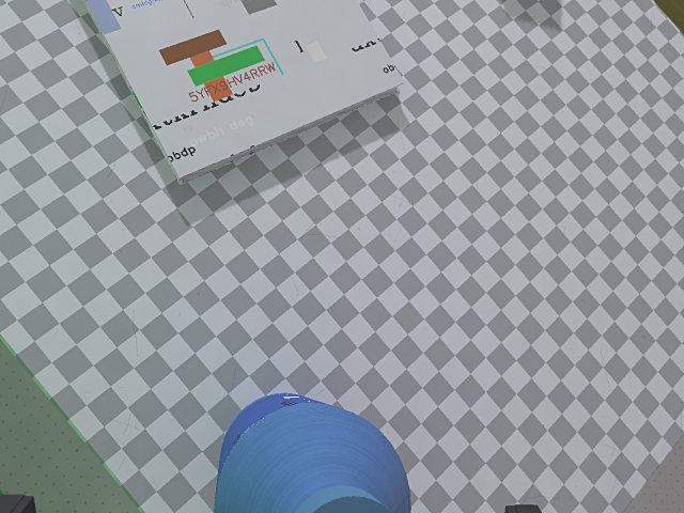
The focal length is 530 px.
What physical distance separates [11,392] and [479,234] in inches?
31.79

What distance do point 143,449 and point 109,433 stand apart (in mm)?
20

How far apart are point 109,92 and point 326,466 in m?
0.264

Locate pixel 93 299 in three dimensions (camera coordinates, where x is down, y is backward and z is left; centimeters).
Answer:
(2.4, -28.9, 13.6)

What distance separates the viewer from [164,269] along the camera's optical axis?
300 mm

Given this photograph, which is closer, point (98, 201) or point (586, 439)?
point (98, 201)

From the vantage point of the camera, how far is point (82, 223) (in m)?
0.296

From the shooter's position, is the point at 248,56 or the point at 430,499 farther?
the point at 248,56

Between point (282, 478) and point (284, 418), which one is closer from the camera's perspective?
point (282, 478)

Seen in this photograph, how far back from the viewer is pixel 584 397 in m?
0.336

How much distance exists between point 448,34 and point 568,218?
0.506 ft

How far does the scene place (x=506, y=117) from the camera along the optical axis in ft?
1.211

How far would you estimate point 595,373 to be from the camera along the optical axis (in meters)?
0.341

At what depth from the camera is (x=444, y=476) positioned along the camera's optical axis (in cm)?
30.7

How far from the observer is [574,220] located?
363 millimetres

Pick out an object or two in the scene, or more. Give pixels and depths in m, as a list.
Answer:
- bottle (307,462): 0.156 m

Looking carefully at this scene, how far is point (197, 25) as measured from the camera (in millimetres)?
324

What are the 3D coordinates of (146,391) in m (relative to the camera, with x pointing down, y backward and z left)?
(0.073, -0.284, 0.105)
